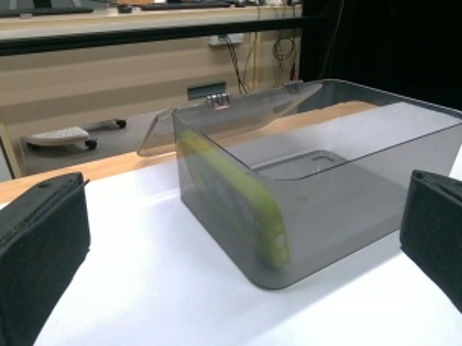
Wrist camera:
| the box range from camera | 44.5cm |
| estimated width of the box | 25.3cm |
